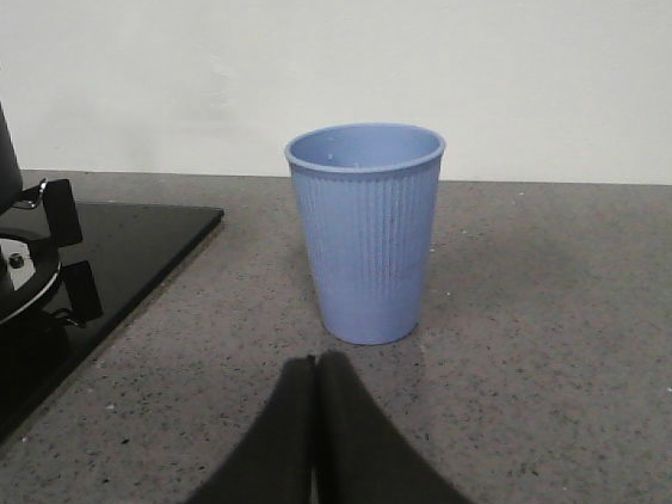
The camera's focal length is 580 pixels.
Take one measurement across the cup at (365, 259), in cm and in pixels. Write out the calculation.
Actual size ≈ 12.2 cm
Edge pixels: (365, 123), (365, 343)
Size in the image = 343 − 123 = 220 px
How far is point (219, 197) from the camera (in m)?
0.54
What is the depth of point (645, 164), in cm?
49.3
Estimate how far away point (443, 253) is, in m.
0.41
